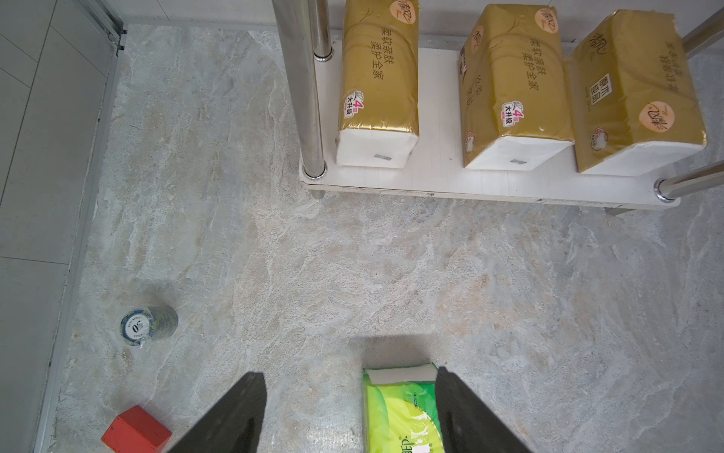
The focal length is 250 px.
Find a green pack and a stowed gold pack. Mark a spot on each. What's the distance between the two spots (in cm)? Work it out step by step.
Green pack: pixel (401, 408), depth ≈ 26.6 cm
Stowed gold pack: pixel (378, 106), depth ≈ 24.3 cm
Gap in the image plane ≈ 28.6 cm
Depth gap = 26.6 - 24.3 = 2.3 cm
Straight-line distance = √(gap in the image plane² + depth gap²) = √(28.6² + 2.3²) = 28.7 cm
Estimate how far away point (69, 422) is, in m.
0.303
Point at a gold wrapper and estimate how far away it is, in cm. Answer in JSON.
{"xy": [514, 102], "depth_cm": 25.3}
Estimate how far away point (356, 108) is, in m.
0.242
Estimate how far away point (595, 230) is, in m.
0.380
